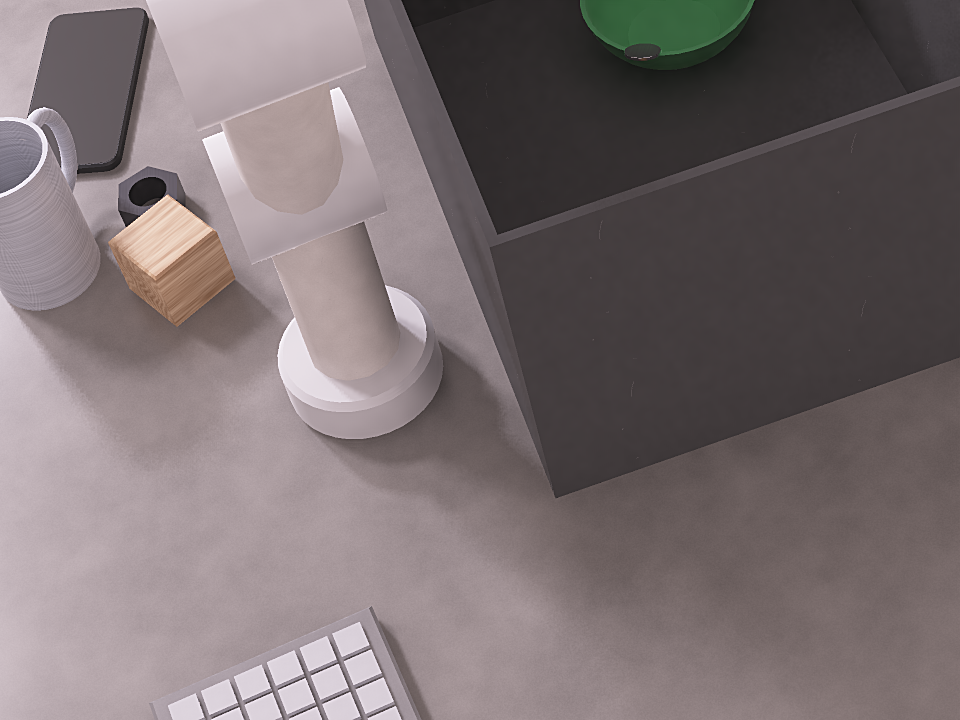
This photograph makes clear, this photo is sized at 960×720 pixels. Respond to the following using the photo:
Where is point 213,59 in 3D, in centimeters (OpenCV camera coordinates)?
(-10.9, -12.3, 91.9)

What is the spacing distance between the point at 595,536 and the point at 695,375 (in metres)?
0.11

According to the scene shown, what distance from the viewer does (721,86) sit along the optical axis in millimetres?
1415

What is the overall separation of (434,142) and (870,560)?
12.88 inches

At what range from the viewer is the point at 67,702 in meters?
1.23

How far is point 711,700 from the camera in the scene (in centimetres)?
116.0

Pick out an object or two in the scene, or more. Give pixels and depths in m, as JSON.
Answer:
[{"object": "mug", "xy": [41, 216], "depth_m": 1.348}, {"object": "phone", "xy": [92, 81], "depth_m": 1.510}]

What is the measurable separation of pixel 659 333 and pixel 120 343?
377 mm

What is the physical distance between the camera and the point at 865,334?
122.1cm

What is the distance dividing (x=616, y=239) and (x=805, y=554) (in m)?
0.22

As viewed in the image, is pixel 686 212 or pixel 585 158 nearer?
pixel 686 212

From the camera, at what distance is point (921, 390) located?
125.4cm

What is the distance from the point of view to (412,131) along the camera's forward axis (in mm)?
1431

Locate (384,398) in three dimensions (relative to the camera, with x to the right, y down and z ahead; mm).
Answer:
(-54, 22, 1274)

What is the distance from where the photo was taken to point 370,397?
1.27m

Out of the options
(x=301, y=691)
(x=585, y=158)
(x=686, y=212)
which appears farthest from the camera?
(x=585, y=158)

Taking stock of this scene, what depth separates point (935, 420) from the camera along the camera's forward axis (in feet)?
4.07

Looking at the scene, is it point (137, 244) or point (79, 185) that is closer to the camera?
point (137, 244)
